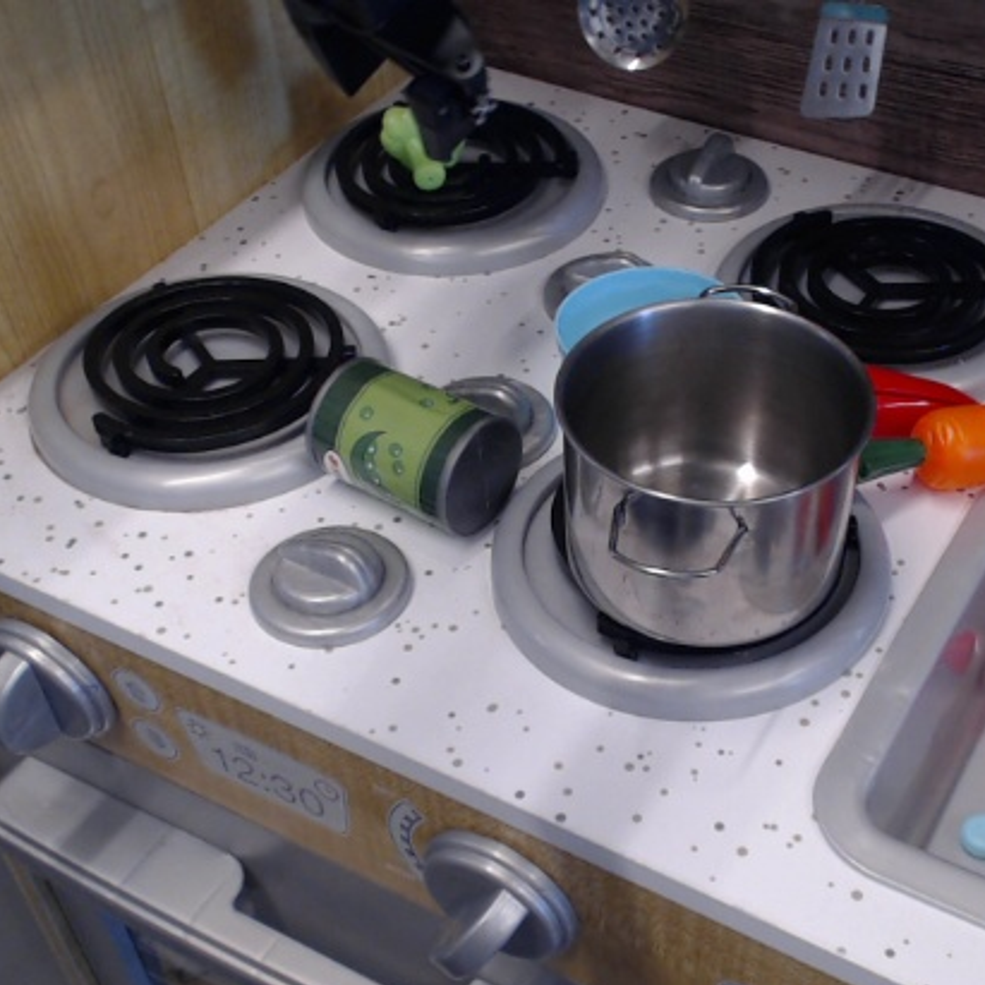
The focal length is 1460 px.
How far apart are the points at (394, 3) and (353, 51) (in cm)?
6.9
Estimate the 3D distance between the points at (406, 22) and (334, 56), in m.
0.062
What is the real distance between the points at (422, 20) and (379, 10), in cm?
1.6
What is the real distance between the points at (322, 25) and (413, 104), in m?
0.051
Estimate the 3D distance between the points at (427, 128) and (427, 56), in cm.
3.4
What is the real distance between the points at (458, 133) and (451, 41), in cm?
5.5
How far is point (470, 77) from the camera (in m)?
0.491
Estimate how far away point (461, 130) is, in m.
0.548
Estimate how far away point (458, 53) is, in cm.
49.4
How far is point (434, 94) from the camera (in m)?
0.507
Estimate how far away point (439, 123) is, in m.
0.517
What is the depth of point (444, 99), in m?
0.509
